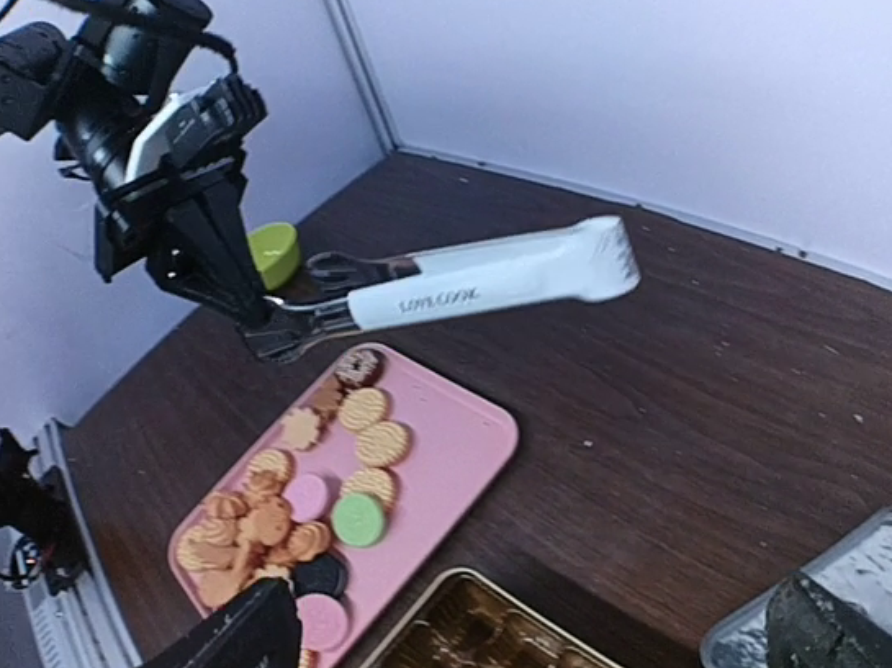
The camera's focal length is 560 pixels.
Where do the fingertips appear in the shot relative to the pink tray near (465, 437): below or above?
The fingertips appear below the pink tray near (465, 437) in the shot.
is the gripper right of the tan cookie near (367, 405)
yes
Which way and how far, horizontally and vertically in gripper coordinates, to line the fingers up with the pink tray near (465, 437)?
Aligning the claw with the pink tray near (465, 437) in gripper coordinates takes 50mm left and 189mm down.
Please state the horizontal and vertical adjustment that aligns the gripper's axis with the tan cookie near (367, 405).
It's 145mm left and 184mm down in the gripper's frame.
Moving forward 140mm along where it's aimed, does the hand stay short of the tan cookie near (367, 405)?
yes
